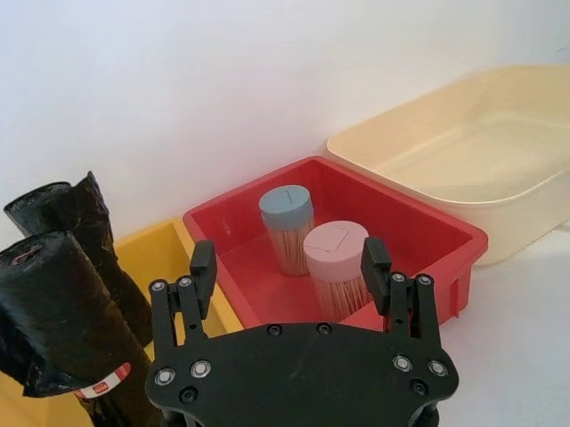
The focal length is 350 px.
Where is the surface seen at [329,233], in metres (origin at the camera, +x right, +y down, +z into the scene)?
(0.039, 0.016, 0.301)

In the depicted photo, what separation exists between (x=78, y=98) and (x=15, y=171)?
0.09m

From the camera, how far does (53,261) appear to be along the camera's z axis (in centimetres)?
17.3

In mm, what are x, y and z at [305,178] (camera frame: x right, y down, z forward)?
(29, -49, 466)

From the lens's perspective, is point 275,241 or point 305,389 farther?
point 275,241

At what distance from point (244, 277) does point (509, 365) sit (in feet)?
0.85

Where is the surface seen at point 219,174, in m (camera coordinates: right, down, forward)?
(-0.081, -0.051, 0.443)

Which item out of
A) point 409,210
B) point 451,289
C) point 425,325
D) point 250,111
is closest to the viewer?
point 425,325

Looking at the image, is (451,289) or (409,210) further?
(409,210)

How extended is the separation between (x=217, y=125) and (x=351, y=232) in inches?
8.70

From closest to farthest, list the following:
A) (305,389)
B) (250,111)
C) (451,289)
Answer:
(305,389) → (451,289) → (250,111)

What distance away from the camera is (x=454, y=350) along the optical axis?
0.28 metres

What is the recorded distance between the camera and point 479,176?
1.612 feet

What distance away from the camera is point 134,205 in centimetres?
40.3

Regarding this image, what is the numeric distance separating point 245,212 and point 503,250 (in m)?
0.29

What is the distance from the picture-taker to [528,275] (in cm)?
33.7

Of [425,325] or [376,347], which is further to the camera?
[425,325]

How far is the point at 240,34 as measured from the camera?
1.293 ft

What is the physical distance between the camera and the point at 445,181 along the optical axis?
50.2cm

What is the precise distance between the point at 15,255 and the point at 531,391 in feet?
1.11

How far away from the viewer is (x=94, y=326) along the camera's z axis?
192 mm

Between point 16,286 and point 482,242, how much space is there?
30.6cm

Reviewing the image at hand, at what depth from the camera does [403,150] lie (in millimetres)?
556
